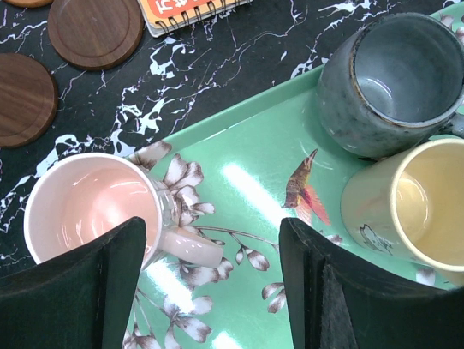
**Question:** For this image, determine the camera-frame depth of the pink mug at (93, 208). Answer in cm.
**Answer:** Estimated at 28.8 centimetres.

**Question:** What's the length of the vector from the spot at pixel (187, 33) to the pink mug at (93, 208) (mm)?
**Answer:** They're about 184 millimetres apart.

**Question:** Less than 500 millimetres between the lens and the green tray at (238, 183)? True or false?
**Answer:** true

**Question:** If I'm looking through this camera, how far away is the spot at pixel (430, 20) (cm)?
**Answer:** It's roughly 22.7 centimetres from the lens.

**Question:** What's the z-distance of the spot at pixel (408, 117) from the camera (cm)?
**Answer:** It's about 27.9 centimetres away.

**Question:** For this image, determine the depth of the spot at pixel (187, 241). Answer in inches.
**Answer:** Approximately 8.5 inches.

